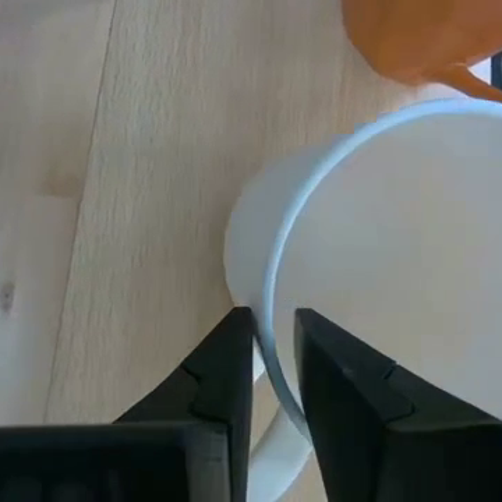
If someone said the camera shows the orange mug at pixel 420,39 on the gripper's left, would you disagree or agree?
Options: disagree | agree
disagree
From the camera's view, which way would the orange mug at pixel 420,39 have to be slid to move it toward the gripper, left or right?
Options: right | left
left
